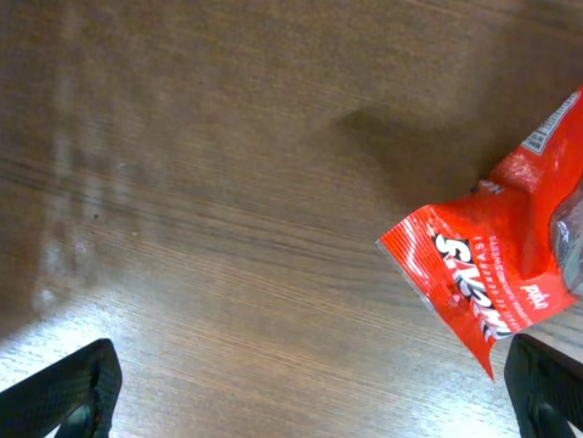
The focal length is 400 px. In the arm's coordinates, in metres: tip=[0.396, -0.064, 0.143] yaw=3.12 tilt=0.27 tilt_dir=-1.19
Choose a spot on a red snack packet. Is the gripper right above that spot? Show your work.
Red snack packet: pixel (502, 251)
Going straight down, the gripper lands at: (341, 224)
Error right in the picture ≈ 0.076 m
Error up in the picture ≈ 0.002 m
Picture right, in the arm's axes = (cos(yaw), sin(yaw)) = (cos(3.12), sin(3.12)) = (-1.000, 0.022)
Picture up, in the arm's axes = (-sin(yaw), cos(yaw)) = (-0.022, -1.000)
Move = error right * picture right + error up * picture up = 0.076 * (-1.000, 0.022) + 0.002 * (-0.022, -1.000) = (-0.076, 0.000) m
Goal = tip + move = (0.396, -0.064) + (-0.076, 0.000) = (0.320, -0.064) m
Length of the move = sqrt((-0.076)^2 + 0.000^2) = 0.076 m
Lined up (within 0.02 m)? 0.076 >= 0.02, so no
